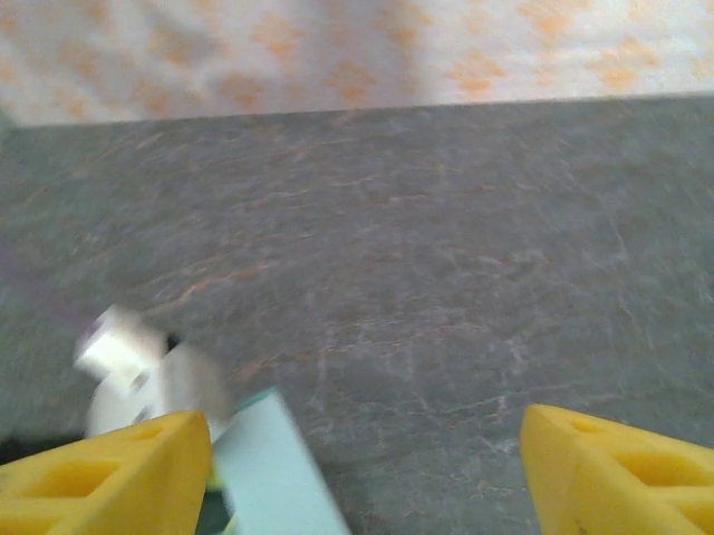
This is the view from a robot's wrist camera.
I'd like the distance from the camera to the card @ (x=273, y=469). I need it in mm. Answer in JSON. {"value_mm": 202}
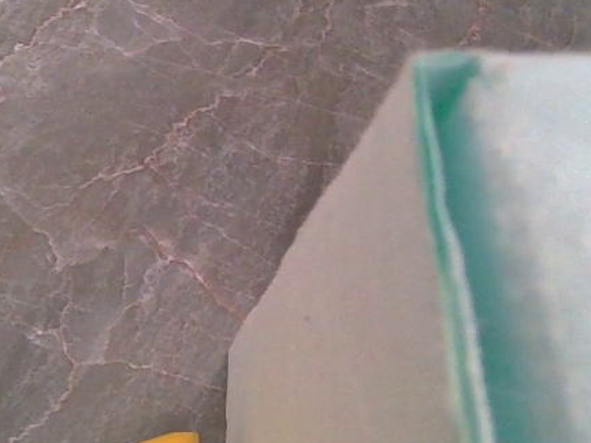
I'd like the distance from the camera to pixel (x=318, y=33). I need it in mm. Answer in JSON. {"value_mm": 168}
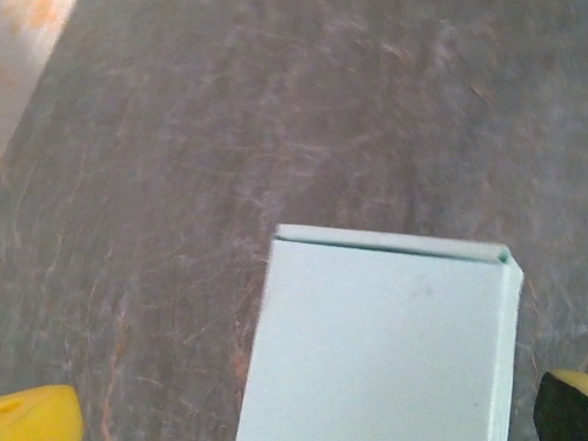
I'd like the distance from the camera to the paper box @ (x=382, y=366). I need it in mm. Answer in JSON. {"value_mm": 176}
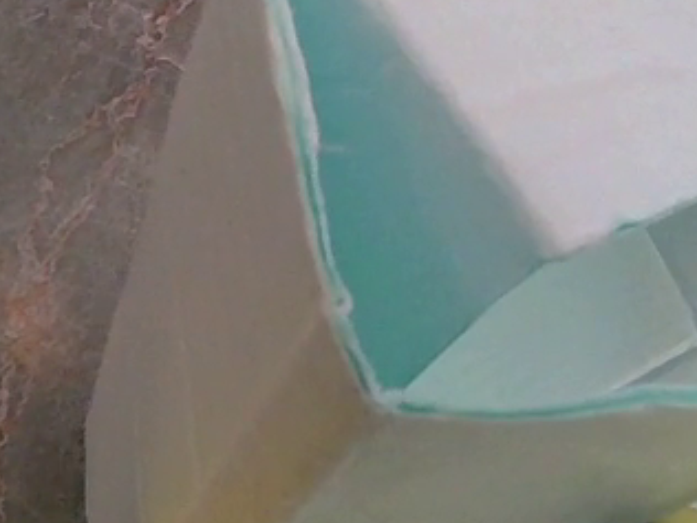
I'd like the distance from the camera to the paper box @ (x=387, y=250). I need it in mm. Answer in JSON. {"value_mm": 62}
